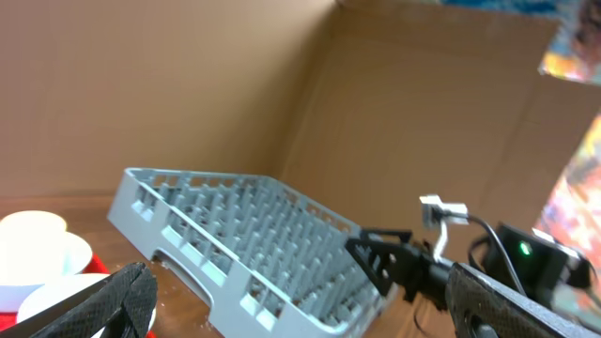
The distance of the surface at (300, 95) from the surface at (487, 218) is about 69.1 cm.
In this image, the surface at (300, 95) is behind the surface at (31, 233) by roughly 74.7 cm.
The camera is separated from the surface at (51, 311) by 6.3 cm.
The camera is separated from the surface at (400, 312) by 66.7 cm.
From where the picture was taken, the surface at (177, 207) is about 64.3 cm away.
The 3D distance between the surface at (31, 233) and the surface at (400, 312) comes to 66.1 cm.
